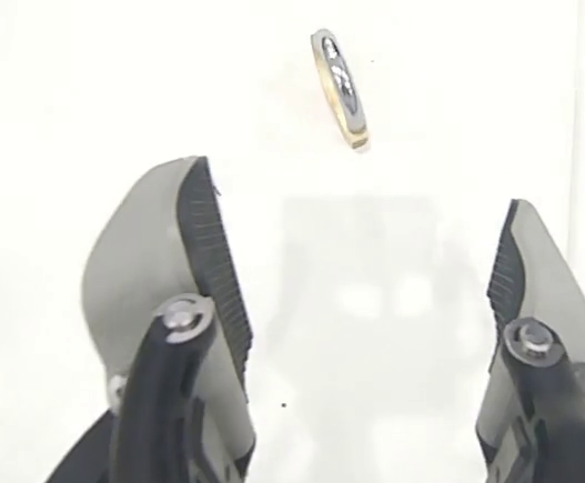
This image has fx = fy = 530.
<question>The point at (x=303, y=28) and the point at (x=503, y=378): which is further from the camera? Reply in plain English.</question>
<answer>The point at (x=303, y=28) is further away.</answer>
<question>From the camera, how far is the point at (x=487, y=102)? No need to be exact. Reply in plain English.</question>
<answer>The point at (x=487, y=102) sits about 0.22 meters away.</answer>
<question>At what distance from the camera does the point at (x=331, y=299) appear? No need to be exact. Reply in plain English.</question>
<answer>The camera is 0.24 meters from the point at (x=331, y=299).</answer>
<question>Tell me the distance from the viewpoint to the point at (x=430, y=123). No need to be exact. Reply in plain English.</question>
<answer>0.23 meters from the camera.</answer>
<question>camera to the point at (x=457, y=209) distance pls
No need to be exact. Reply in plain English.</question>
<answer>Roughly 0.23 meters from the viewpoint.</answer>
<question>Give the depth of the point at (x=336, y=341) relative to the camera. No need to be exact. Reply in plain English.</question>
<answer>The camera is 0.24 meters from the point at (x=336, y=341).</answer>
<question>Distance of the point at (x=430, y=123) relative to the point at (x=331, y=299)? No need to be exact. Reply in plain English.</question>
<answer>About 0.09 meters.</answer>
